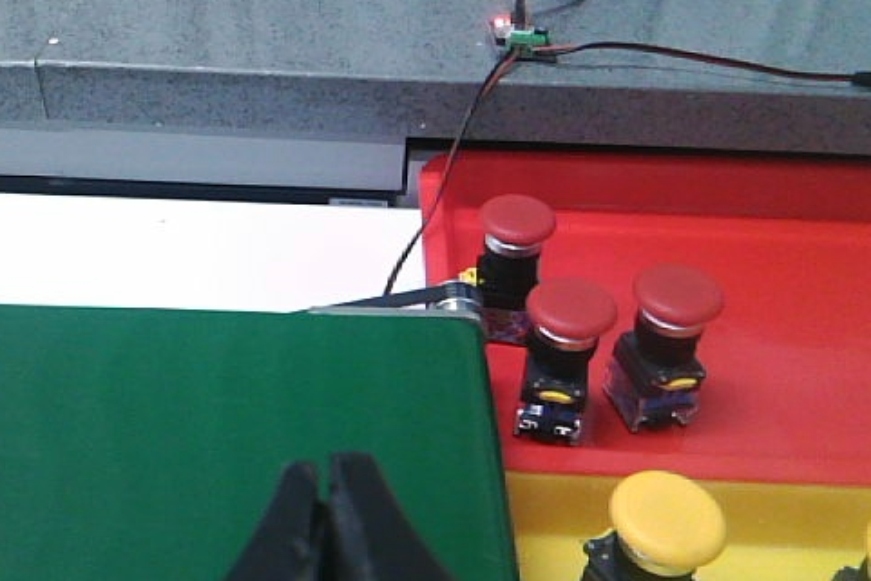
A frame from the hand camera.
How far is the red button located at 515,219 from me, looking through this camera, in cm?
about 43.5 cm
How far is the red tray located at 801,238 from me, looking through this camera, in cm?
about 55.0 cm
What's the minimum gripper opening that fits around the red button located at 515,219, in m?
about 0.035 m
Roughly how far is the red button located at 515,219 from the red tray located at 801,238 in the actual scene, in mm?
about 230 mm
